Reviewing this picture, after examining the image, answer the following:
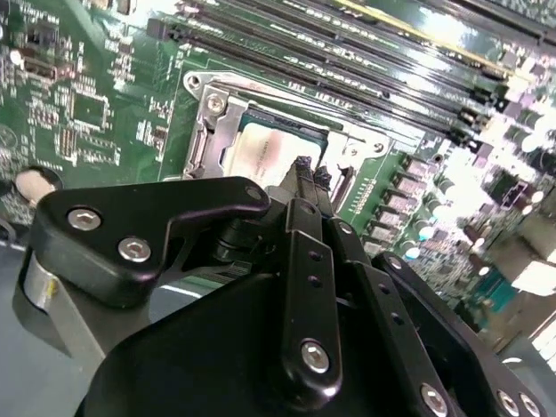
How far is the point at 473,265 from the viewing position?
207 millimetres

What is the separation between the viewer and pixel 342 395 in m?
0.07

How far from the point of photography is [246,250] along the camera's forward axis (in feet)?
0.36

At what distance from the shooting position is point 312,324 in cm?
6.9

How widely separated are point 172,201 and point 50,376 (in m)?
0.12

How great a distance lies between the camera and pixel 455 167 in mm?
181

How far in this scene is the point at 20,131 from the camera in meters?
0.17

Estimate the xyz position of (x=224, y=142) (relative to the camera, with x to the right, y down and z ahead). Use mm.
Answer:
(-25, -31, 168)

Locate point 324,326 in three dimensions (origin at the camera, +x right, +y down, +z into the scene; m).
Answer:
(0.009, 0.023, 0.070)

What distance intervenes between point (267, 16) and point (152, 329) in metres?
0.13

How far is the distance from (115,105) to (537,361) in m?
0.25

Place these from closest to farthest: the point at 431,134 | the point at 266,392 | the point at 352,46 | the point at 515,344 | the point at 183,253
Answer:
the point at 266,392
the point at 183,253
the point at 352,46
the point at 431,134
the point at 515,344

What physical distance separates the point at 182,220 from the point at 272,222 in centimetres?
3.4

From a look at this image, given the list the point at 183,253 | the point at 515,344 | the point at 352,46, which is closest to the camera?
the point at 183,253

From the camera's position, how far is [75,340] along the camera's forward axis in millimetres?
68

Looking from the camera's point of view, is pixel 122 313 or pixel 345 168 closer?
pixel 122 313

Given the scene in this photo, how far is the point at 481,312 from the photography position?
22.1 cm

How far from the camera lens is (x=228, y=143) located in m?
0.17

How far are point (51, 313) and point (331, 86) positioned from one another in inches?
5.39

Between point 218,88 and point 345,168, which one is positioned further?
point 345,168

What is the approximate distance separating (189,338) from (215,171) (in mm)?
124

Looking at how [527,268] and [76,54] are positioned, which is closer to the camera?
[76,54]

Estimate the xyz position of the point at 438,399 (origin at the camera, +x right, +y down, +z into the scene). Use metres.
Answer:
(0.030, 0.035, 0.065)
